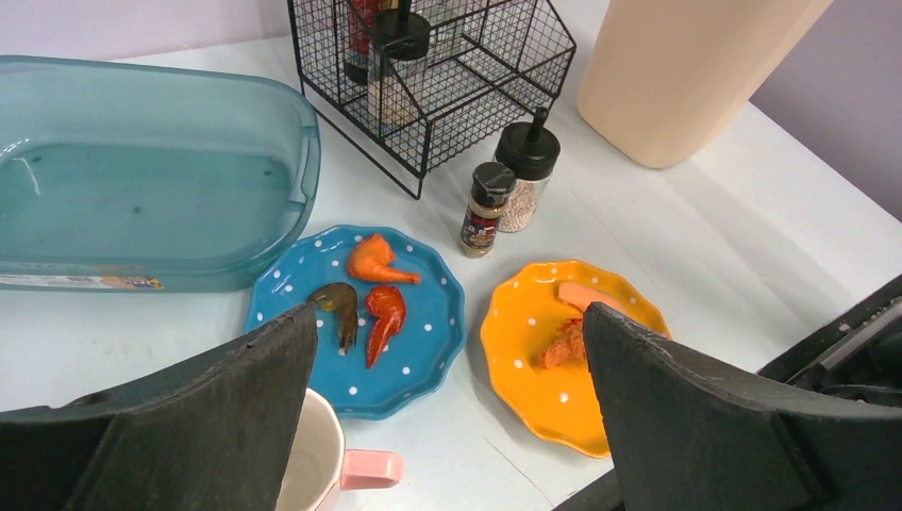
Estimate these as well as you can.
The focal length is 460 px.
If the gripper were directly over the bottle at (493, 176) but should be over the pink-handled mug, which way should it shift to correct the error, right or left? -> left
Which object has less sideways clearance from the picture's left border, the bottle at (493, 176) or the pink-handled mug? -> the pink-handled mug
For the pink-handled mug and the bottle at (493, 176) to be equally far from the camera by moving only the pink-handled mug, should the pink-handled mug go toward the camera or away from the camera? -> away from the camera
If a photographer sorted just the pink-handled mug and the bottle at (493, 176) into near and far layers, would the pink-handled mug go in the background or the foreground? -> the foreground
